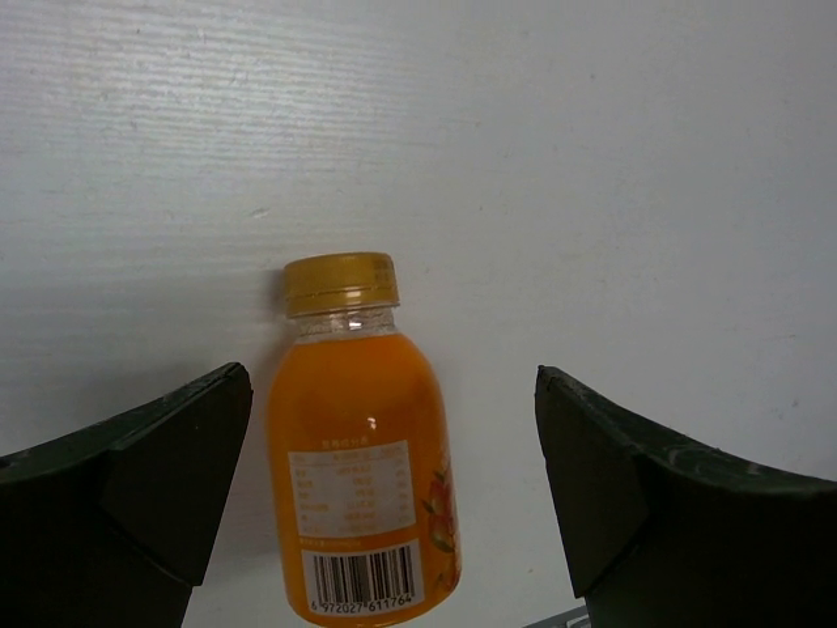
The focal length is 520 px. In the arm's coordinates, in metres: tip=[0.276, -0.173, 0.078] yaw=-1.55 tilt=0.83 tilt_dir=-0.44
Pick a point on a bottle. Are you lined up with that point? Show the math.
Bottle: pixel (356, 411)
Spot straight below the gripper: (373, 365)
Offset right in the picture ~ -0.007 m
Offset up in the picture ~ -0.012 m
Picture right, in the arm's axes = (cos(yaw), sin(yaw)) = (cos(-1.55), sin(-1.55)) = (0.021, -1.000)
Picture up, in the arm's axes = (-sin(yaw), cos(yaw)) = (1.000, 0.021)
Move = offset right * picture right + offset up * picture up = -0.007 * (0.021, -1.000) + (-0.012) * (1.000, 0.021) = (-0.012, 0.007) m
Target = tip + move = (0.276, -0.173) + (-0.012, 0.007) = (0.264, -0.166) m
Distance to move = sqrt((-0.012)**2 + 0.007**2) = 0.014 m
Lined up (within 0.02 m)? 0.014 < 0.02, so yes
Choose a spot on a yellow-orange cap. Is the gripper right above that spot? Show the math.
Yellow-orange cap: pixel (335, 281)
Spot straight below the gripper: (373, 365)
Offset right in the picture ~ -0.006 m
Offset up in the picture ~ 0.025 m
Picture right, in the arm's axes = (cos(yaw), sin(yaw)) = (cos(-1.55), sin(-1.55)) = (0.021, -1.000)
Picture up, in the arm's axes = (-sin(yaw), cos(yaw)) = (1.000, 0.021)
Move = offset right * picture right + offset up * picture up = -0.006 * (0.021, -1.000) + 0.025 * (1.000, 0.021) = (0.025, 0.007) m
Target = tip + move = (0.276, -0.173) + (0.025, 0.007) = (0.301, -0.166) m
Distance to move = sqrt(0.025**2 + 0.007**2) = 0.026 m
Lined up (within 0.02 m)? 0.026 >= 0.02, so no
